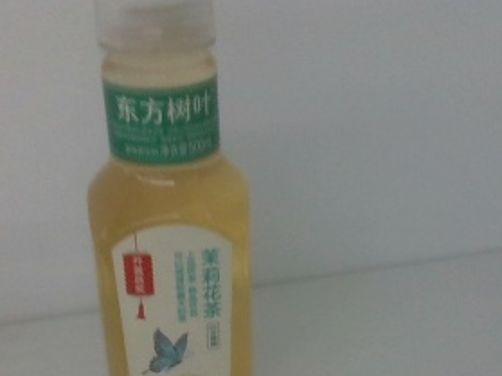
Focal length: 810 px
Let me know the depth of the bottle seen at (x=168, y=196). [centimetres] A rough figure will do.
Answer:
The bottle seen at (x=168, y=196) sits about 29 cm away.
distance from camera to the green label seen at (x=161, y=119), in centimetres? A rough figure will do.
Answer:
The green label seen at (x=161, y=119) sits about 28 cm away.
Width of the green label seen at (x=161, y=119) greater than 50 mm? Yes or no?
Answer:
no
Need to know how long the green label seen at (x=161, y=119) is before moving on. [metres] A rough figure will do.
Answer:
Around 0.04 m long.
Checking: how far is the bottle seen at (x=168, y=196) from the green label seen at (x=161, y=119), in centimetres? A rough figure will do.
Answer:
About 3 cm, straight-line.
